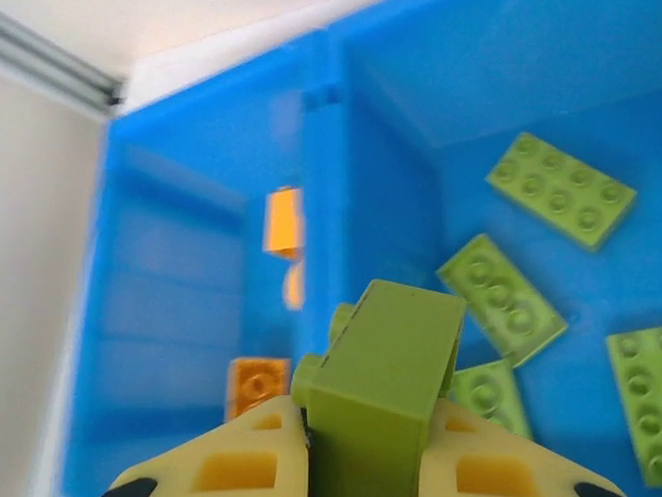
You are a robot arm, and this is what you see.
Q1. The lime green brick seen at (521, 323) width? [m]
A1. 0.032 m wide.

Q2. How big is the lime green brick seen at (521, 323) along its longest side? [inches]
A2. 2.5 in end to end.

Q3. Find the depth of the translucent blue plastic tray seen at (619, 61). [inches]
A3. 8.5 in or so.

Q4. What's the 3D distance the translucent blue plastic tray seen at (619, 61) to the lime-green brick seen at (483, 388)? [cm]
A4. Roughly 16.5 cm in a straight line.

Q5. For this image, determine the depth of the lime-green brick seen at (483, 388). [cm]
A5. Depth: 23.5 cm.

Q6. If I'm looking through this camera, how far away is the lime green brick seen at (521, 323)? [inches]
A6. It's roughly 9.3 in from the lens.

